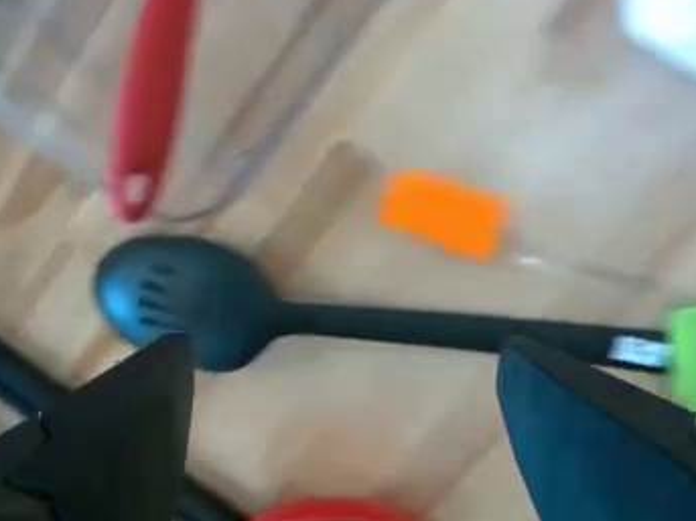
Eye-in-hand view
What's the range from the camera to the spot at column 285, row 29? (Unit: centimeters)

The spot at column 285, row 29 sits about 31.6 cm away.

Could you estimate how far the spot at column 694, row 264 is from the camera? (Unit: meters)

Estimated at 0.342 m.

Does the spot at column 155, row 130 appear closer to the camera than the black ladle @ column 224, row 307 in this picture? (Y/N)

Y

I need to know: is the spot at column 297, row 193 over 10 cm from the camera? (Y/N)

Y

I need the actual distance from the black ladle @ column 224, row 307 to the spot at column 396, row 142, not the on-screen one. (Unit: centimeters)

About 11.8 cm, straight-line.

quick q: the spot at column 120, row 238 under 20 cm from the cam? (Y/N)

N

